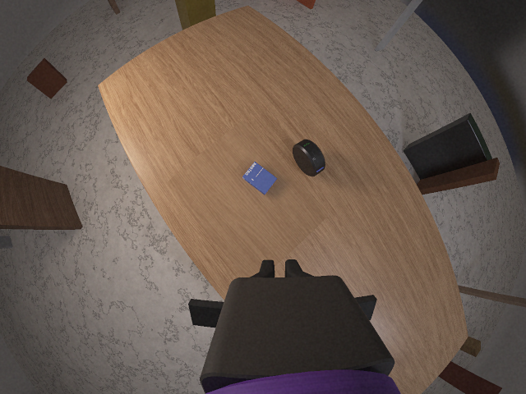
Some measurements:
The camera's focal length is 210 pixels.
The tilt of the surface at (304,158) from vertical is 1 deg.
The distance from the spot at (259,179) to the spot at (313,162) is 0.129 m.
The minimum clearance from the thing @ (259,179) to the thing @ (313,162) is 0.065 m.
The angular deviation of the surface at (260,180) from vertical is 90 deg.
